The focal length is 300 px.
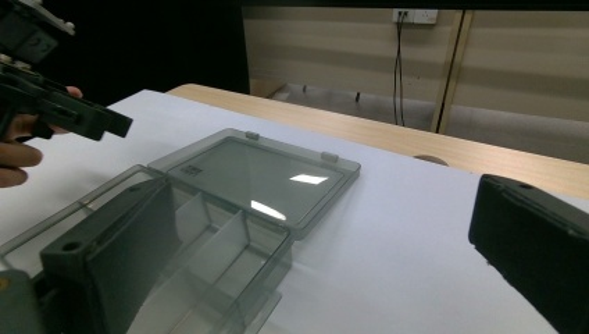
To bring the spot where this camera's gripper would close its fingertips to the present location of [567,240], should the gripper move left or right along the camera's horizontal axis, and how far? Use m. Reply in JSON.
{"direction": "right", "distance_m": 0.048}

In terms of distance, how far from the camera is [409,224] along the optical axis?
0.274 m

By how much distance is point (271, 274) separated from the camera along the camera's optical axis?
0.216 meters

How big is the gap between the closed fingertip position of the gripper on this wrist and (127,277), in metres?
0.067

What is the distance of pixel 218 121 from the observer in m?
0.468

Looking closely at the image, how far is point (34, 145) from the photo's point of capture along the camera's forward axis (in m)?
0.459

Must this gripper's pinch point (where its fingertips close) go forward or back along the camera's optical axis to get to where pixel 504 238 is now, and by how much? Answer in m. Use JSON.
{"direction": "back", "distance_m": 0.033}

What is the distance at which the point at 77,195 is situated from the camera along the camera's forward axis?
348mm

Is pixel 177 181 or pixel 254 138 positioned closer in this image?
pixel 177 181

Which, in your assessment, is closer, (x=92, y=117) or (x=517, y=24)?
(x=92, y=117)

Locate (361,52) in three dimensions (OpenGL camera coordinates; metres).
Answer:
(0.324, 0.545, -1.439)

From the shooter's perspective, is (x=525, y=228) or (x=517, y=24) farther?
(x=517, y=24)

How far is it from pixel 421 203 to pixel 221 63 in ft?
3.777

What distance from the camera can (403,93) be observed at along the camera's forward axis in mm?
1470

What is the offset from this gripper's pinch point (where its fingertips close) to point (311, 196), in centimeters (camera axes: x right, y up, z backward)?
(1.0, -2.5, -19.8)

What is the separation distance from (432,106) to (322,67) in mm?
659

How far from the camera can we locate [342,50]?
4.850 feet

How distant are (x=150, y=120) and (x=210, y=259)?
0.344 m

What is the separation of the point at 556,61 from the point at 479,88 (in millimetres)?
258

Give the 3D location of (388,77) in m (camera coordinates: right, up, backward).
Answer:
(0.453, 0.429, -1.449)

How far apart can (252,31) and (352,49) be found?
56.7 cm

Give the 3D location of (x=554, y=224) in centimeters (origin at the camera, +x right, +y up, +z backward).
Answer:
(5.7, -1.3, -6.5)

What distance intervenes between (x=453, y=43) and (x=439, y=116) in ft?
1.095

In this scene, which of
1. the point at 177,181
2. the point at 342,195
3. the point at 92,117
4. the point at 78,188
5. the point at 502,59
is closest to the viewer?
the point at 92,117

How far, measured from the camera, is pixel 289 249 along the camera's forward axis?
230mm

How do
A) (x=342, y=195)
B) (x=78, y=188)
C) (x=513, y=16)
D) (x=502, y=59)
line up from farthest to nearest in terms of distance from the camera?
1. (x=502, y=59)
2. (x=513, y=16)
3. (x=78, y=188)
4. (x=342, y=195)

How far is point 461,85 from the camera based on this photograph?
4.398ft
